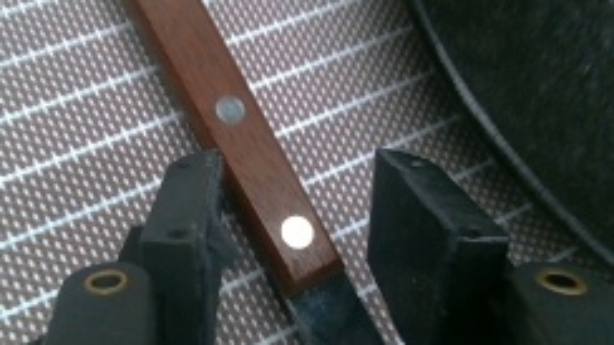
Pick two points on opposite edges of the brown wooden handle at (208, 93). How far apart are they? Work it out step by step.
True span: about 1.3 cm
Opposite edges: (184, 106), (240, 76)
Span in pixels = sqrt((240 - 184)^2 + (106 - 76)^2) = 64 px
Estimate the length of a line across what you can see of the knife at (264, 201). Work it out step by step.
True span: about 1.3 cm
Opposite edges: (239, 215), (299, 183)
Span in pixels = sqrt((299 - 239)^2 + (215 - 183)^2) = 68 px
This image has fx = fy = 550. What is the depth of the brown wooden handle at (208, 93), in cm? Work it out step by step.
Depth = focal length * true span / span in pixels = 550 * 1.3 / 64 = 11.2 cm
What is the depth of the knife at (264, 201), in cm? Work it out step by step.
Depth = focal length * true span / span in pixels = 550 * 1.3 / 68 = 10.5 cm
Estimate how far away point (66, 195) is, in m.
0.111
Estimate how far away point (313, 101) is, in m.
0.126
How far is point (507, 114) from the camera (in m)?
0.106
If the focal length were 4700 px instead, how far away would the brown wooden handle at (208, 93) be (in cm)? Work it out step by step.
Depth = focal length * true span / span in pixels = 4700 * 1.3 / 64 = 95.5 cm
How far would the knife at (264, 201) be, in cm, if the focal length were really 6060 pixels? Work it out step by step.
Depth = focal length * true span / span in pixels = 6060 * 1.3 / 68 = 115.9 cm
